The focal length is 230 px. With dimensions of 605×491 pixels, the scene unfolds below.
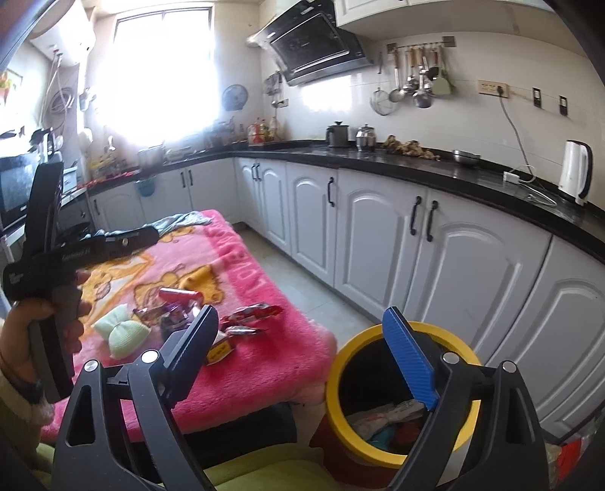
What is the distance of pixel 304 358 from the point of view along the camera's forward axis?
0.292 metres

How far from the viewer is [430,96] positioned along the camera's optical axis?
2.837ft

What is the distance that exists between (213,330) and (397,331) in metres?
0.092

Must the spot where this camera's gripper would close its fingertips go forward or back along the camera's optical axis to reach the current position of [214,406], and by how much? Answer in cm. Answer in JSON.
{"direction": "forward", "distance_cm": 9.0}

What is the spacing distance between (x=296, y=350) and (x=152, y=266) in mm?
443

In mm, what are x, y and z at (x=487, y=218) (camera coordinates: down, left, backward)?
(-77, -479, -447)

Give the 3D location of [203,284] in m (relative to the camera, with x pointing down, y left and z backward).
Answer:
(0.075, 0.204, -0.451)

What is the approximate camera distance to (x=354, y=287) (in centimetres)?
102.6

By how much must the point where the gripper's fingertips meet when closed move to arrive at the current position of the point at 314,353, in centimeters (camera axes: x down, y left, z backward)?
(10.9, -1.7, -17.0)

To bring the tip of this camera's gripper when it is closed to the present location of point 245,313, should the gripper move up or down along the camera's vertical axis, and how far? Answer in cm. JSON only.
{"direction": "down", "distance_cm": 6.5}

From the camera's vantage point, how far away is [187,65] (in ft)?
5.197

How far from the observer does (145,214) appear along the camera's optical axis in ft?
4.959

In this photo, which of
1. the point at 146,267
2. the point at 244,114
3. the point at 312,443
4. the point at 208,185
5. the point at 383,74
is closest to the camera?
the point at 312,443

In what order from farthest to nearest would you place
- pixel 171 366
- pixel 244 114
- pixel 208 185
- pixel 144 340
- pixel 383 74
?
1. pixel 244 114
2. pixel 208 185
3. pixel 383 74
4. pixel 144 340
5. pixel 171 366

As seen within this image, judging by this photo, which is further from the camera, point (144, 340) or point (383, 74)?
point (383, 74)

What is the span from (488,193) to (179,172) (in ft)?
6.183

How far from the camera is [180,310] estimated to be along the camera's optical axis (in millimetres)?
329

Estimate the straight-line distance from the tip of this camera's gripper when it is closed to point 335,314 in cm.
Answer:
105.1

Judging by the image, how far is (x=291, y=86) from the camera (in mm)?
1725

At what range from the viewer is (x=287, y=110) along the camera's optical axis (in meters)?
1.908

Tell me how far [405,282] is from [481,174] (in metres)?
0.498

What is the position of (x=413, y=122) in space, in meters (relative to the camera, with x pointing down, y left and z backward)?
(-0.683, -0.614, -1.017)

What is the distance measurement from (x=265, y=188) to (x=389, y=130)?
87.2 centimetres

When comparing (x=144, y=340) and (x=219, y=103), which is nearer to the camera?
(x=144, y=340)

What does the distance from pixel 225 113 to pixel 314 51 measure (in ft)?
4.036

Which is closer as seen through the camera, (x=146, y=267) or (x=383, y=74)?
(x=146, y=267)

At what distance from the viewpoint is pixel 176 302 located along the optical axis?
340 mm
